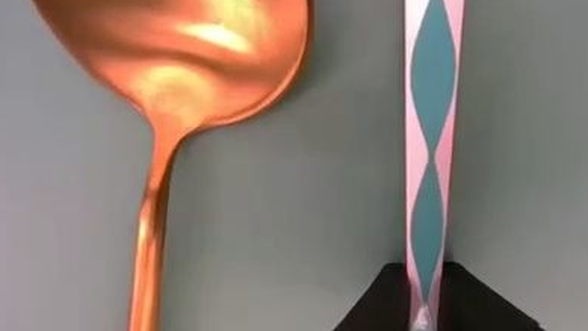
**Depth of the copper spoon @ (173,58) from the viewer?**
9.7 cm

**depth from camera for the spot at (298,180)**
10.8 cm

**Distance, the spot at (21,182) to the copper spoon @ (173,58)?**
5.3 cm

